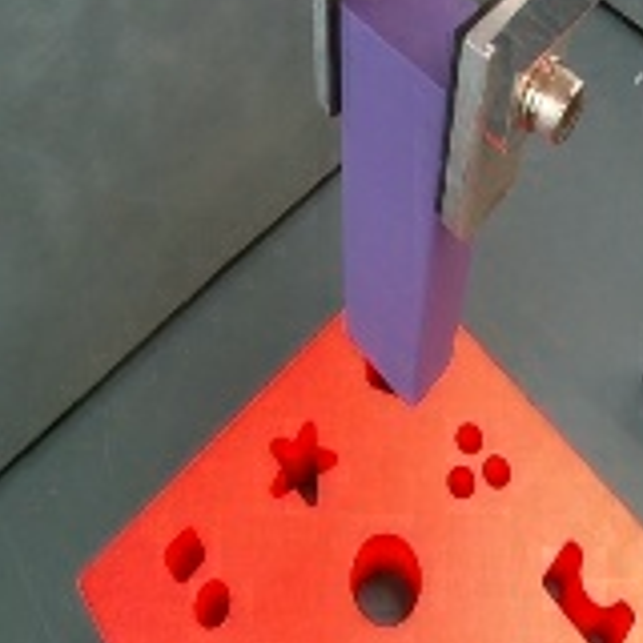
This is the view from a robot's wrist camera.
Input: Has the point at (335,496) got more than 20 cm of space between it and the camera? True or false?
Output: true
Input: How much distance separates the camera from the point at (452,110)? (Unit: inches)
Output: approx. 5.0 in
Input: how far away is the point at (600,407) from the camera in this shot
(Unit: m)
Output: approx. 0.403 m
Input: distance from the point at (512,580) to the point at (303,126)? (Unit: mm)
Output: approx. 284 mm
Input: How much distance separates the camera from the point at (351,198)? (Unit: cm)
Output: approx. 17.4 cm
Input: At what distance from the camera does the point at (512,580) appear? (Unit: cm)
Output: approx. 31.6 cm
